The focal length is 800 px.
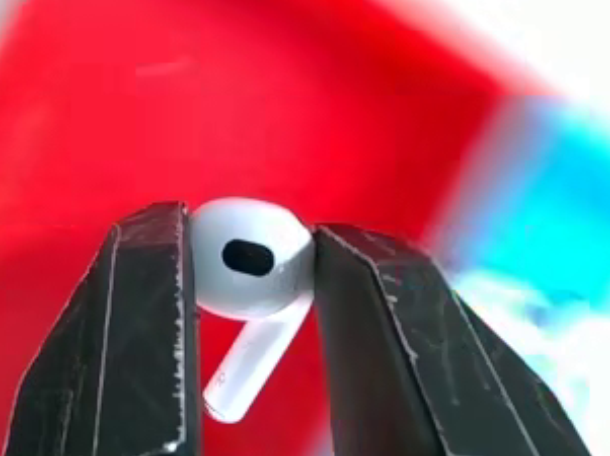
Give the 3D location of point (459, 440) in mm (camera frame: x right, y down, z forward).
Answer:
(12, 17, 66)

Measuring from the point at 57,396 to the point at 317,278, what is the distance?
0.045m

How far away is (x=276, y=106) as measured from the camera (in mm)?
136

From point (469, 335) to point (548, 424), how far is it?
0.011m

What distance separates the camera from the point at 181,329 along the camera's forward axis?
7.1 cm

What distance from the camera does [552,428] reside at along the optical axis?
69mm

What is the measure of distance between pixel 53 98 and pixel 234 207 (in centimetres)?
4.0

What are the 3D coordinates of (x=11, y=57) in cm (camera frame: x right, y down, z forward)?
(-4.5, -2.6, 11.8)

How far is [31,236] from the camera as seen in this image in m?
0.127

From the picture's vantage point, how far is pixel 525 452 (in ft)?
0.218

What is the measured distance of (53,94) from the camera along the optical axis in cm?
12.2

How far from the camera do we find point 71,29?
120 millimetres

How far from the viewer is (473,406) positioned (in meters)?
0.069

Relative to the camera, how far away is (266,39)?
0.132 meters

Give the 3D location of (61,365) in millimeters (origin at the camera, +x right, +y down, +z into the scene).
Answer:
(-21, 12, 67)
